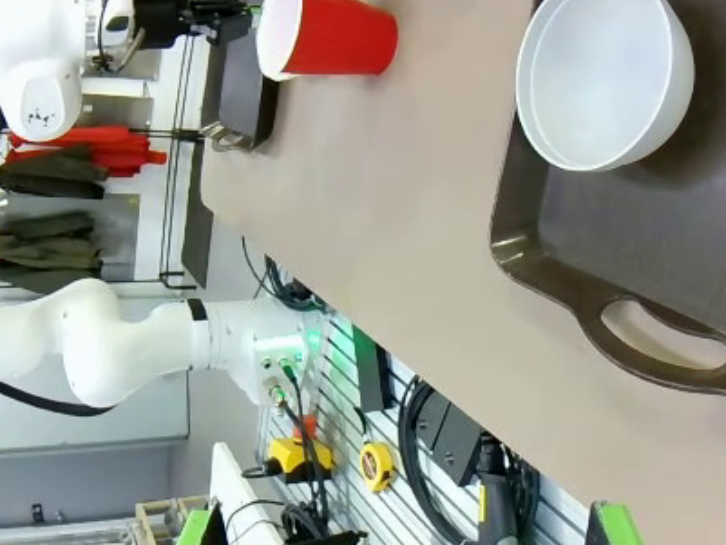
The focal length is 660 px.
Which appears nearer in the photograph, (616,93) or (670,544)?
(670,544)

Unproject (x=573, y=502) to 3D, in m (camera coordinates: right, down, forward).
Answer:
(0.202, 0.219, 0.578)

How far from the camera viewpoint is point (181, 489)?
4.505 meters

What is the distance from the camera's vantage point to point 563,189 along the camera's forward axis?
40.9cm

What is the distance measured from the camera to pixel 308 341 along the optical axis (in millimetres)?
1055

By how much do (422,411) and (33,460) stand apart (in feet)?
13.206

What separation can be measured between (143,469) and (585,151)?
448.3 centimetres

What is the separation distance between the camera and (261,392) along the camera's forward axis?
1.070 meters

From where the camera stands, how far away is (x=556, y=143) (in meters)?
0.359

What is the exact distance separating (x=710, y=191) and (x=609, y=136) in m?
0.072

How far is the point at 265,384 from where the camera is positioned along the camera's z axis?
3.485ft

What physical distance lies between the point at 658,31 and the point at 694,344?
17.8 centimetres

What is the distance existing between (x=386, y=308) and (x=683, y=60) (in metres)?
0.370

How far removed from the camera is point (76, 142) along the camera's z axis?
354.9 centimetres

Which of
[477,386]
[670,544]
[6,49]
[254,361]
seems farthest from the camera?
[254,361]

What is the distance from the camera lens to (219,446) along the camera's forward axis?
4.365 ft

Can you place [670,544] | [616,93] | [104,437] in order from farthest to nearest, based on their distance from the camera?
[104,437] > [616,93] > [670,544]

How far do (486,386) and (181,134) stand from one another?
12.284ft

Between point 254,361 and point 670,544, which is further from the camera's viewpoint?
point 254,361

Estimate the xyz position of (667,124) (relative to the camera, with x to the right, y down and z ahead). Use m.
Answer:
(0.150, -0.077, 0.297)

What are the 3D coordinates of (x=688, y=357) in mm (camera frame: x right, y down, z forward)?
(176, 43, 321)

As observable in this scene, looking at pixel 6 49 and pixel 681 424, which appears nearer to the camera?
pixel 681 424

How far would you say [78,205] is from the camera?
381.7 centimetres
